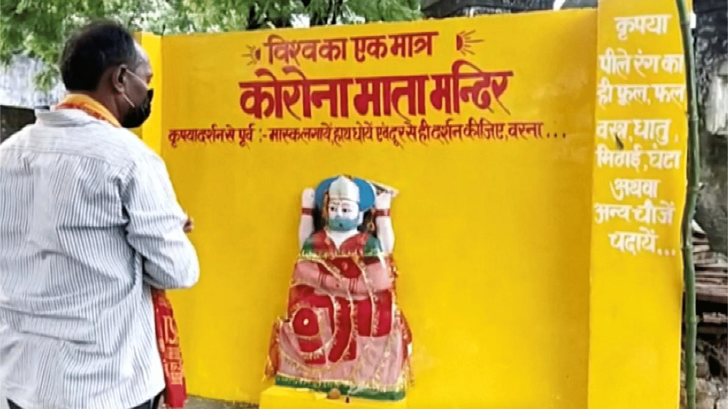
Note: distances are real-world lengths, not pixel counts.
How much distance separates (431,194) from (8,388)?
1.99m

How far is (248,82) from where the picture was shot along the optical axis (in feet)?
11.8

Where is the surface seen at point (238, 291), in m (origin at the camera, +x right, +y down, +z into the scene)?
(-0.61, 0.42, 3.70)

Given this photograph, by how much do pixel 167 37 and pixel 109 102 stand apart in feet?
6.94

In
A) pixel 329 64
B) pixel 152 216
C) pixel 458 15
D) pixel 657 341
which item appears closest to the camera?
pixel 152 216

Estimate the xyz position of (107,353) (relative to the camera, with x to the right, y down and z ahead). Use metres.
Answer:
(-0.56, 0.33, 1.65)

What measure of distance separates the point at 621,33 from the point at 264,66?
5.25 feet

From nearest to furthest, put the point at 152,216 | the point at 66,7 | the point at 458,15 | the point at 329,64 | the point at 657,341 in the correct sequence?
the point at 152,216, the point at 657,341, the point at 329,64, the point at 458,15, the point at 66,7

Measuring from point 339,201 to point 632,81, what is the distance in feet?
4.27

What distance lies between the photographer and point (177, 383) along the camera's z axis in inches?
72.2

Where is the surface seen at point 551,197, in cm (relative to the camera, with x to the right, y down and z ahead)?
(78, -3, 315)

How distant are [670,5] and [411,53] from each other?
1061mm

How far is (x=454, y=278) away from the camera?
10.9 feet

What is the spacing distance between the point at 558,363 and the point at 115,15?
4226 mm

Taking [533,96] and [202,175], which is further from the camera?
[202,175]

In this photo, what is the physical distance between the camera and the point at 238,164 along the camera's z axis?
143 inches

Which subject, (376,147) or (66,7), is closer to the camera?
(376,147)

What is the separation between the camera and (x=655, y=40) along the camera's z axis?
9.48 ft

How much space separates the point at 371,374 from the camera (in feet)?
10.9

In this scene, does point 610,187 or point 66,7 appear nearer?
point 610,187

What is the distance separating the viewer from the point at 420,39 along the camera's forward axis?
3303 mm

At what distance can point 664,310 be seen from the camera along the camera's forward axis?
2891 millimetres

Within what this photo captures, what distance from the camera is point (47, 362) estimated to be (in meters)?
1.64
